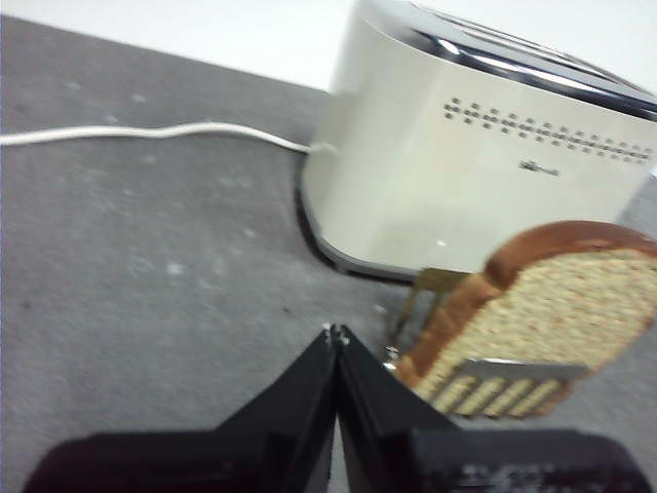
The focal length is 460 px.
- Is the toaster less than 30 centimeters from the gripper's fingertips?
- yes
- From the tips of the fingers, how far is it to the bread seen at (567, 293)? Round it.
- My estimate: 13 centimeters.
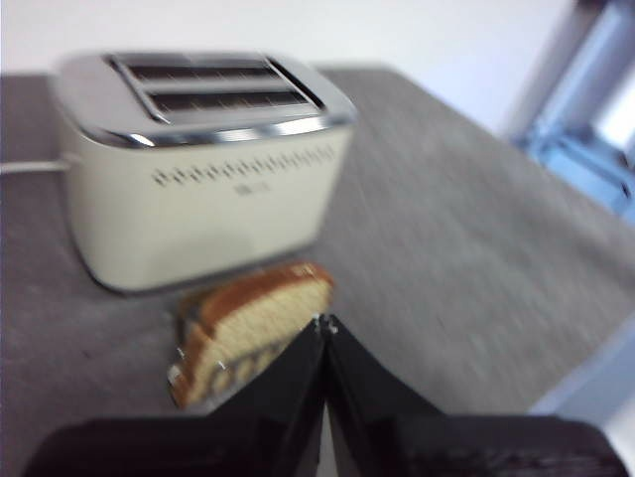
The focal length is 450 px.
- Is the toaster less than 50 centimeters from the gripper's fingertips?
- yes
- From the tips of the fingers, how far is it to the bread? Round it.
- My estimate: 17 centimeters.
